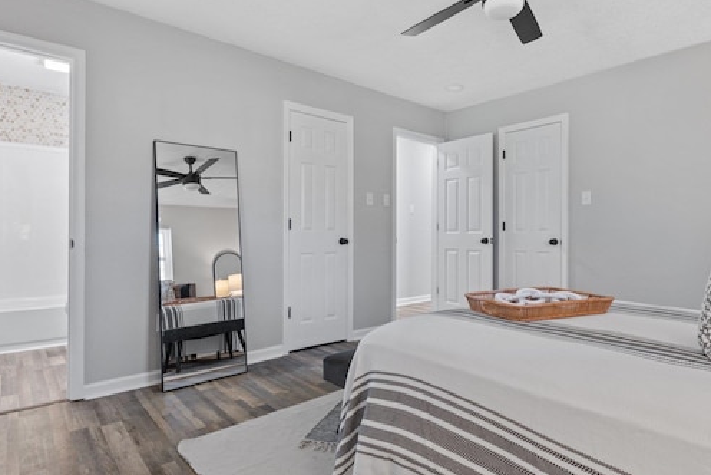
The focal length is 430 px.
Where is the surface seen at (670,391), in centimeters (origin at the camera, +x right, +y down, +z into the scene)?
(65, 32, 84)

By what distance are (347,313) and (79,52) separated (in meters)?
2.86

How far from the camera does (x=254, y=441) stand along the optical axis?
7.16ft

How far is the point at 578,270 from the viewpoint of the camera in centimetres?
381

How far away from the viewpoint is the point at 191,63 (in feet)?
10.9

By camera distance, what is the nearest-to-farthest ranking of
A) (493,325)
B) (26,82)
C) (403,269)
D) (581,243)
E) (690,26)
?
(493,325)
(690,26)
(581,243)
(26,82)
(403,269)

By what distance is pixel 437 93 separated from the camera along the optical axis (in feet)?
14.8

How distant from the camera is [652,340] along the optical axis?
3.95ft

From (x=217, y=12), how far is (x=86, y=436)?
2670 mm

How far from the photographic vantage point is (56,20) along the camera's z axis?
2845 millimetres

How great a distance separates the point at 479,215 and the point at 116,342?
11.3 ft

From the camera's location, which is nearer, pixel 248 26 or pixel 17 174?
pixel 248 26

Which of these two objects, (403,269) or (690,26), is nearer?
(690,26)

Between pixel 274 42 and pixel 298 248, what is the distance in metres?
1.69

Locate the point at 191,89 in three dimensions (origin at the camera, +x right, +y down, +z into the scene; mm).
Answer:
(-1203, -1096, 3336)

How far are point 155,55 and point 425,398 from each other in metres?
3.05

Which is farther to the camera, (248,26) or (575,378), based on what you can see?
(248,26)

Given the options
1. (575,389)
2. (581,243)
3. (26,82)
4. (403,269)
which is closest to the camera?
(575,389)

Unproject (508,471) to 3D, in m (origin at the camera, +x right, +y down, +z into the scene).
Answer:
(0.38, 0.58, 1.03)

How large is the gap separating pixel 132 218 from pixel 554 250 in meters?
3.54

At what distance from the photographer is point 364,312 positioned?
438cm

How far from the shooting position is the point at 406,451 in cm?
130

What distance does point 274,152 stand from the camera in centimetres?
374
